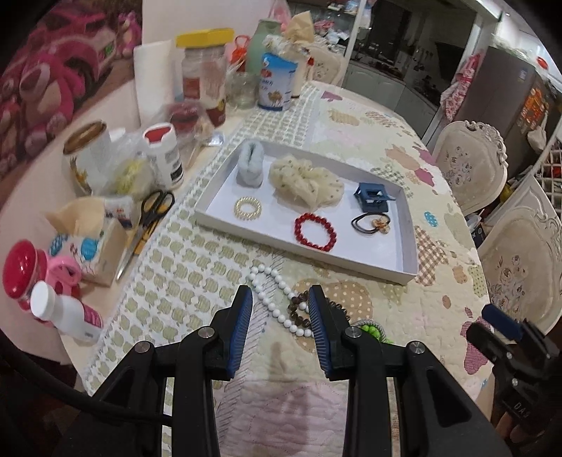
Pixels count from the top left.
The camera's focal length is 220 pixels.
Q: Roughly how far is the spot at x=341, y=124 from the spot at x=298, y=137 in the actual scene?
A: About 0.194m
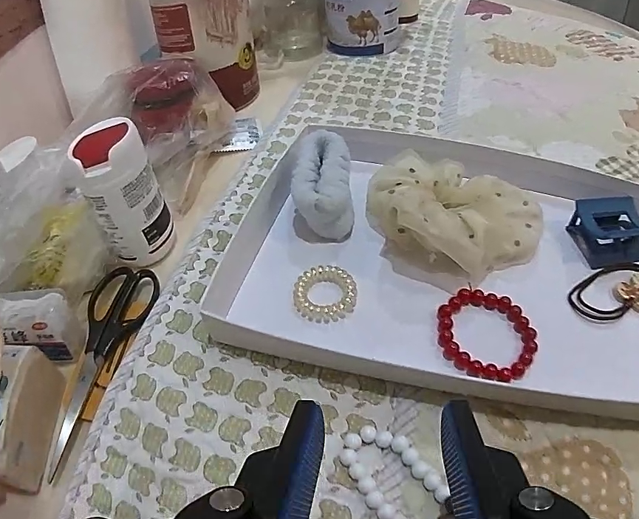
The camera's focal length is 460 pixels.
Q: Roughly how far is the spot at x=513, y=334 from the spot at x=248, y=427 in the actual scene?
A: About 0.173m
